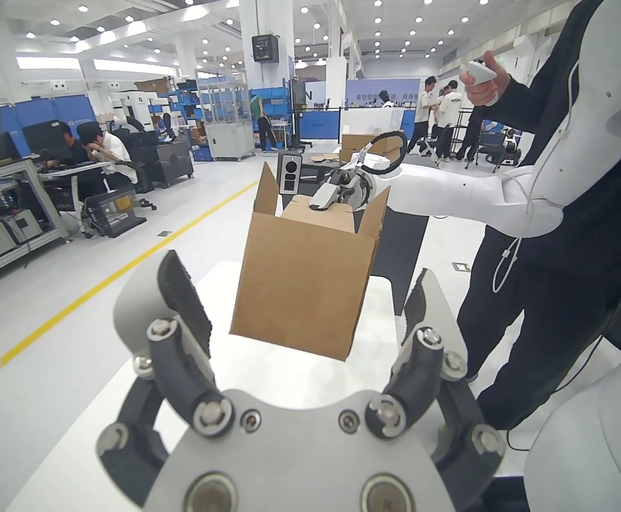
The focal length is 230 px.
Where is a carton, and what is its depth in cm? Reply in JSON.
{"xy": [304, 282], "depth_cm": 14.2}
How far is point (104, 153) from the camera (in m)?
2.50
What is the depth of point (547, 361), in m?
0.57
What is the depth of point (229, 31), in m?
5.41
